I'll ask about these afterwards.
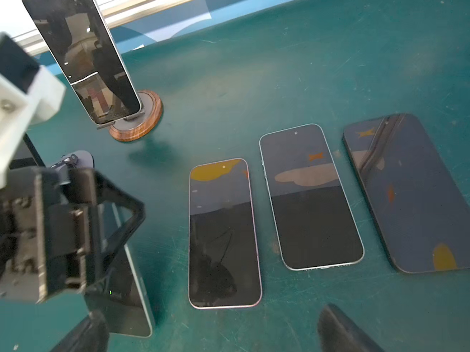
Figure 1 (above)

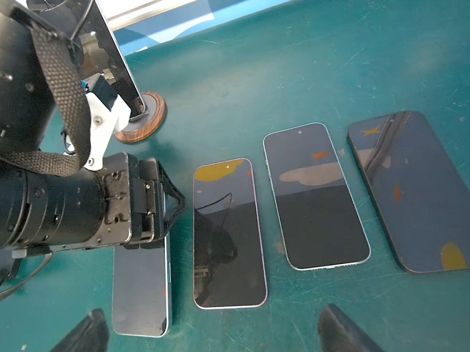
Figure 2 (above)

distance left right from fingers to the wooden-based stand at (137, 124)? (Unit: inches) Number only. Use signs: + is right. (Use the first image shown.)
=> -3.9
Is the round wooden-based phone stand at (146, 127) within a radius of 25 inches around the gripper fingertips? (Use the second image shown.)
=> Yep
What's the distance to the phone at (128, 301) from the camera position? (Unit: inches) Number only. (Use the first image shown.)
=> 8.4
